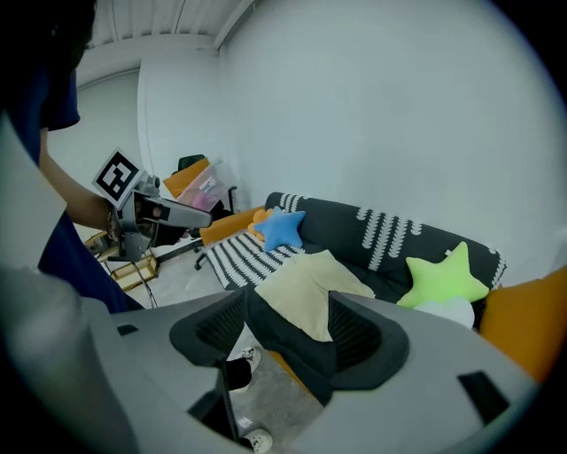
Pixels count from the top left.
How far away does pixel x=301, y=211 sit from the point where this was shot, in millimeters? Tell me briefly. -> The camera sees pixel x=301, y=211 at a depth of 880 mm.
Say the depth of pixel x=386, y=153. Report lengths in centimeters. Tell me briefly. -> Relative to the camera, pixel x=386, y=153 sits at a depth of 46.4 cm.
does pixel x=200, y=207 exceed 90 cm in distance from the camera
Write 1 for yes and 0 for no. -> 1
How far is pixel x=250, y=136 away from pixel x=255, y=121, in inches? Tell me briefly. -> Measured point to point, pixel x=250, y=136 and pixel x=255, y=121 are 6.5 in apart.
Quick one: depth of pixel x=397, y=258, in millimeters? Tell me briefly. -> In camera coordinates, pixel x=397, y=258 has a depth of 487 mm.
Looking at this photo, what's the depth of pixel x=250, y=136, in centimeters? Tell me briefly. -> Pixel x=250, y=136 sits 115.3 cm from the camera.
